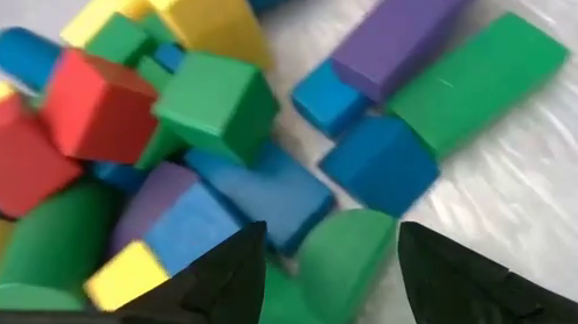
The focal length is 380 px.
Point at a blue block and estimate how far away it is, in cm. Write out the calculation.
Position in the image: (381, 164)
Edge pixels: (349, 133), (417, 198)
Apparent size = sqrt((417 - 349)^2 + (198 - 133)^2) = 94 px
Real size: about 3.5 cm
Depth = focal length * real size / apparent size = 380 * 3.5 / 94 = 14.1 cm
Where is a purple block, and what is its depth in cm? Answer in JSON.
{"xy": [402, 35], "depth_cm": 13.8}
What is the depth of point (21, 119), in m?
0.128
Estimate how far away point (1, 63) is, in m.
0.197
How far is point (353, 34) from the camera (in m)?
0.144
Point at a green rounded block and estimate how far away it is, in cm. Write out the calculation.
Position in the image: (48, 262)
Edge pixels: (12, 233), (97, 264)
Apparent size = sqrt((97 - 12)^2 + (264 - 233)^2) = 90 px
Real size: about 3.2 cm
Depth = focal length * real size / apparent size = 380 * 3.2 / 90 = 13.5 cm
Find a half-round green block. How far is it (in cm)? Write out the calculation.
Position in the image: (349, 243)
Edge pixels: (312, 309), (368, 210)
Apparent size = sqrt((368 - 312)^2 + (309 - 210)^2) = 114 px
Real size: about 3.7 cm
Depth = focal length * real size / apparent size = 380 * 3.7 / 114 = 12.3 cm
